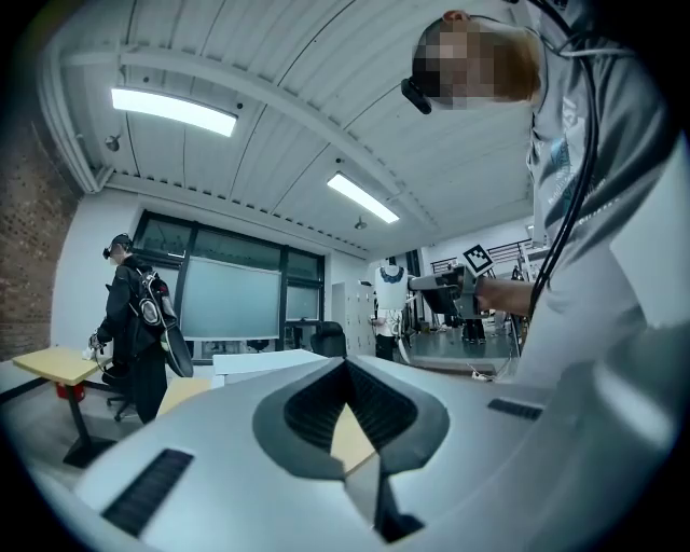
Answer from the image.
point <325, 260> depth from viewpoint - 12.4 feet
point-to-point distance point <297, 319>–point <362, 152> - 9.8 feet
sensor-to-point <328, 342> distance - 5.8 feet
